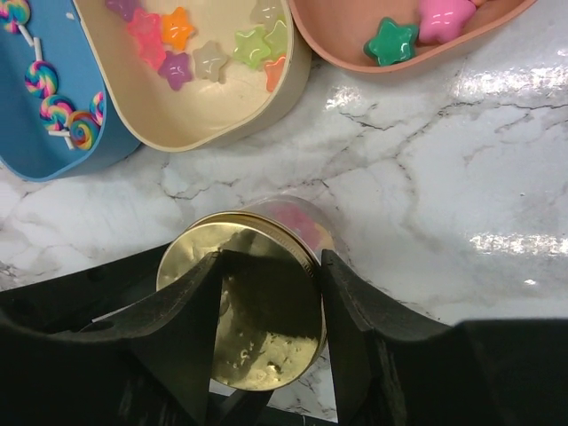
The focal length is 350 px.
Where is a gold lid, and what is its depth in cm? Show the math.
Location: (271, 328)
Endpoints: (202, 219), (299, 376)
Span in pixels = sqrt((299 - 202)^2 + (376 - 219)^2) = 185 px
Actual span: about 8.0 cm
Distance = focal length * actual span / span in pixels = 350 * 8.0 / 185 = 15.1 cm
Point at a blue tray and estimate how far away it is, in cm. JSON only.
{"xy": [36, 155], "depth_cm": 23.3}
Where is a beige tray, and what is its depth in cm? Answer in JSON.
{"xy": [172, 122], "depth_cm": 20.6}
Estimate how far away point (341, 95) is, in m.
0.18
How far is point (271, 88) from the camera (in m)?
0.19
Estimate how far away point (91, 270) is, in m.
0.17
